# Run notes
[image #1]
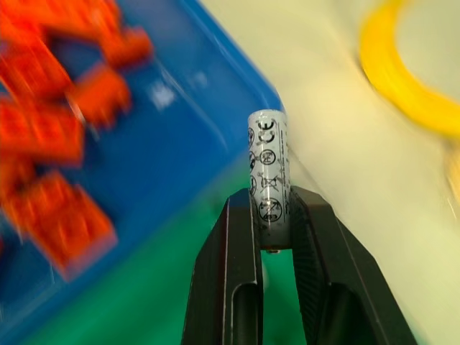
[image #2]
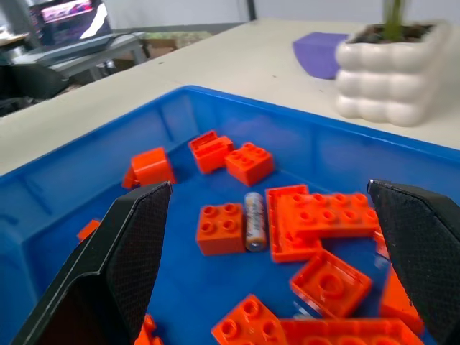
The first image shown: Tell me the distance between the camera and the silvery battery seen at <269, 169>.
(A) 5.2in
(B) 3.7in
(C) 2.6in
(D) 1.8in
(B) 3.7in
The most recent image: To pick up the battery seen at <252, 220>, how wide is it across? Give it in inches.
0.5in
